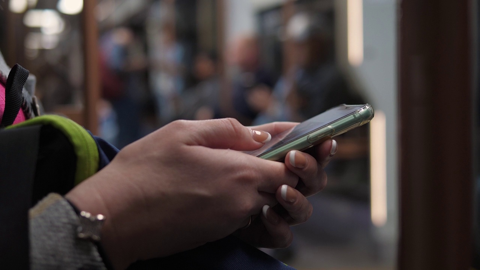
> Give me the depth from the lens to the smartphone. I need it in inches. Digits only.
18.3
